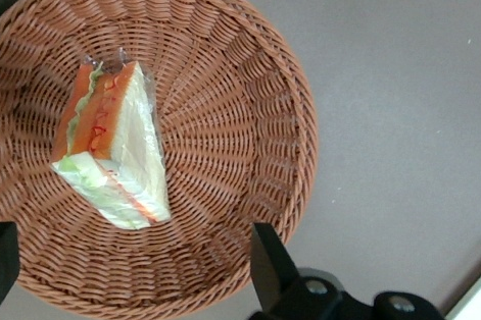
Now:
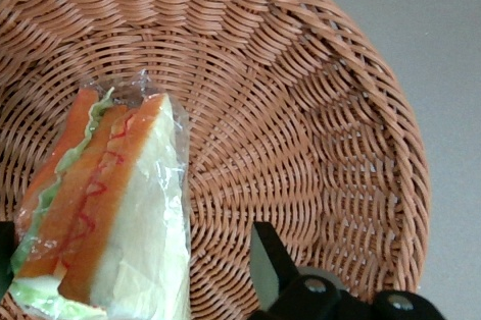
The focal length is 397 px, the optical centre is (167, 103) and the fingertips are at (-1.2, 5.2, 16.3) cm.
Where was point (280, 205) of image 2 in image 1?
[225, 133]
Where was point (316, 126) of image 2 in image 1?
[245, 76]
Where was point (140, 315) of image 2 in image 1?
[136, 184]
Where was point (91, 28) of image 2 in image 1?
[84, 24]
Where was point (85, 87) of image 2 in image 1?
[84, 63]
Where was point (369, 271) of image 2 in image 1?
[285, 171]
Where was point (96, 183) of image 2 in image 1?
[101, 112]
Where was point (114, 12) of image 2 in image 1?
[98, 12]
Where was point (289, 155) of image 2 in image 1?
[228, 98]
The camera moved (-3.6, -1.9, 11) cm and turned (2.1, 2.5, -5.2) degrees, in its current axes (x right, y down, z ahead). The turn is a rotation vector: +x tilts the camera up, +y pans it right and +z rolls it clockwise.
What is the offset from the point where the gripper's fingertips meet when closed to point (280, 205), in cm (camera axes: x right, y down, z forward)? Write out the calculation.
In image 1: (225, 133)
Lens distortion: small
With the camera's turn undone = (225, 133) rotated by (-2.1, -2.5, 5.2) degrees = (204, 152)
Parallax in x = 204 − 280 = -76 px
Pixels from centre = 204 − 167 = 37 px
Depth = (focal length × move right − pixels from centre × move ahead) ÷ parallax = (397 × (-3.6) − 37 × 11) ÷ (-76) = (-1429.2 − 407) ÷ (-76) = -1836.2 ÷ (-76) = 24.2 cm
Right of the camera = (x − centre x) × depth ÷ focal length = (280 − 167) × 24.2 ÷ 397 = 6.9 cm
Down from the camera = (y − centre y) × depth ÷ focal length = (205 − 103) × 24.2 ÷ 397 = 6.2 cm
From the fingertips = (right, down, depth) − fingertips = (6.9, 6.2, 24.2) − (-1.2, 5.2, 16.3) = (8.1, 1.0, 7.9) cm
Between the fingers? no
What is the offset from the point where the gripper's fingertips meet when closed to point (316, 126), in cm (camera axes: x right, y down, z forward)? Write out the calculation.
In image 1: (245, 76)
Lens distortion: small
With the camera's turn undone = (245, 76) rotated by (-2.1, -2.5, 5.2) degrees = (229, 97)
Parallax in x = 229 − 316 = -87 px
Pixels from centre = 229 − 167 = 62 px
Depth = (focal length × move right − pixels from centre × move ahead) ÷ parallax = (397 × (-3.6) − 62 × 11) ÷ (-87) = (-1429.2 − 682) ÷ (-87) = -2111.2 ÷ (-87) = 24.3 cm
Right of the camera = (x − centre x) × depth ÷ focal length = (316 − 167) × 24.3 ÷ 397 = 9.1 cm
Down from the camera = (y − centre y) × depth ÷ focal length = (126 − 103) × 24.3 ÷ 397 = 1.4 cm
From the fingertips = (right, down, depth) − fingertips = (9.1, 1.4, 24.3) − (-1.2, 5.2, 16.3) = (10.3, -3.8, 8.0) cm
Between the fingers? no
